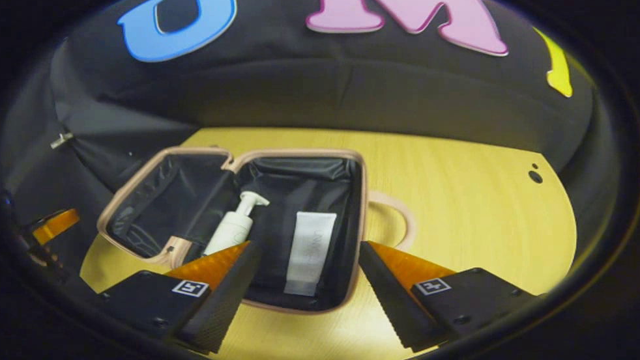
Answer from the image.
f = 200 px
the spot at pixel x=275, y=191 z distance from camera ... 13.1in
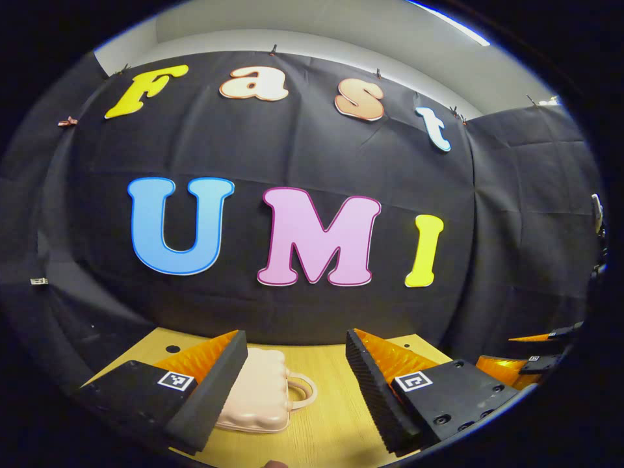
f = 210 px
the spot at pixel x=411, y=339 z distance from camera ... 28.7in
